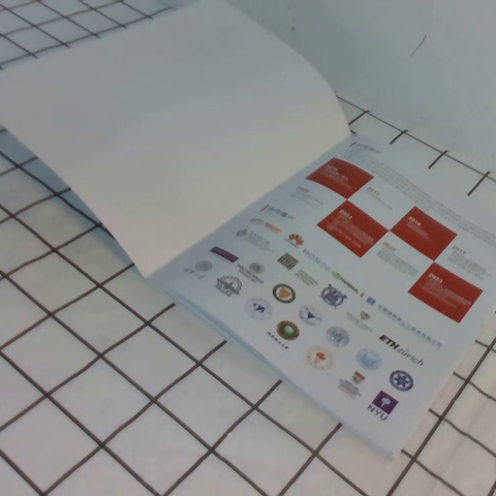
Let's figure out how wide the book is. Reply in plain English.
The breadth of the book is about 40.7 cm.
In this picture, how far from the camera is the book? Reply in plain English.
The book is at a depth of 48.6 cm.
How distant is the page at (x=171, y=124) from the book at (x=355, y=280)? Reply in plain English.
The direct distance between the book and the page works out to 20.2 cm.
How far is the page from where the picture was taken? Reply in plain English.
The distance from the camera to the page is 51.9 cm.
